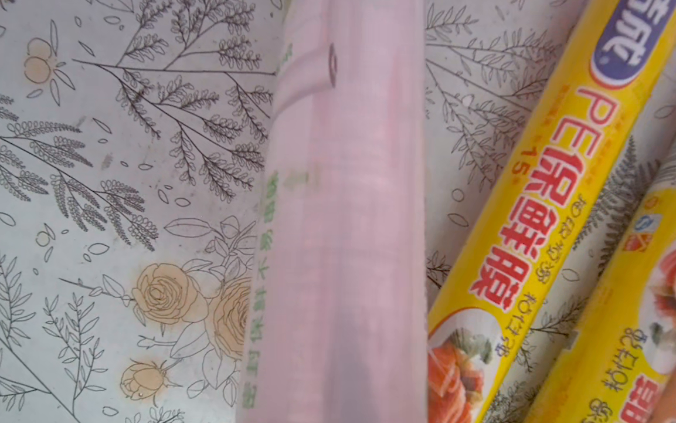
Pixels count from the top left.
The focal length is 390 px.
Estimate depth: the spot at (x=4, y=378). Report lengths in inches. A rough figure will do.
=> 7 inches.
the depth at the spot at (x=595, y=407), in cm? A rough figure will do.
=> 16 centimeters.
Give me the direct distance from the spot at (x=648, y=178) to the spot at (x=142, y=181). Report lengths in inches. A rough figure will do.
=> 10 inches.
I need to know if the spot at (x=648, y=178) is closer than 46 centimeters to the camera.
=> Yes.
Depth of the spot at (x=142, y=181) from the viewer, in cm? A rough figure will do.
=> 18 centimeters.
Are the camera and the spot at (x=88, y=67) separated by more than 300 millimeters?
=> No.
